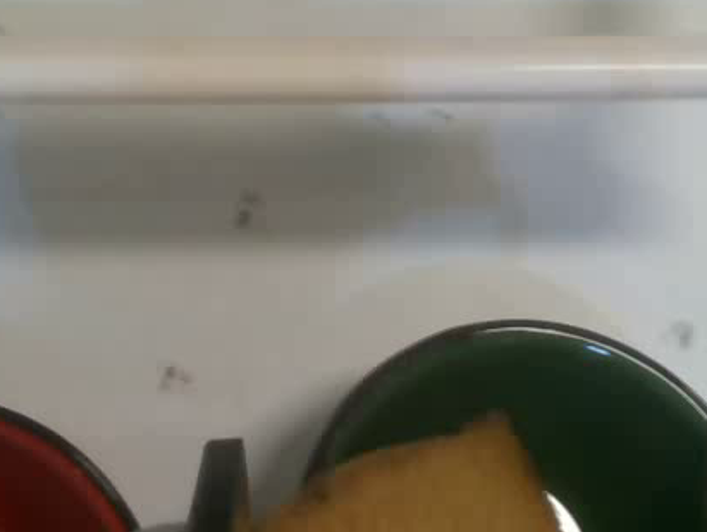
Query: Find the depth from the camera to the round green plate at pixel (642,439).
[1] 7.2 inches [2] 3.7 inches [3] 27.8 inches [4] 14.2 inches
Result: 4
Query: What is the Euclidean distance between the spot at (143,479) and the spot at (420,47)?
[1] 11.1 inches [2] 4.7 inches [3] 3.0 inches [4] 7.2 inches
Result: 4
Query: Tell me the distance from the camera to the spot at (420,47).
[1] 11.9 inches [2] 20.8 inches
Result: 1
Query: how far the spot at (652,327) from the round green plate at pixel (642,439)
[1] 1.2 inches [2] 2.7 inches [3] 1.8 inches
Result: 2
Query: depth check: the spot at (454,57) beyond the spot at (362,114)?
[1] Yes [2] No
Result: 2
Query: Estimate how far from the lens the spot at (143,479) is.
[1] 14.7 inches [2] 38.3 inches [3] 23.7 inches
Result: 1
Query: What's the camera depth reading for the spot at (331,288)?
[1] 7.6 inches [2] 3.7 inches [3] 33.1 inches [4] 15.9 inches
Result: 4
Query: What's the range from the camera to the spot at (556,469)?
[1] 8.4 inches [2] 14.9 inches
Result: 2
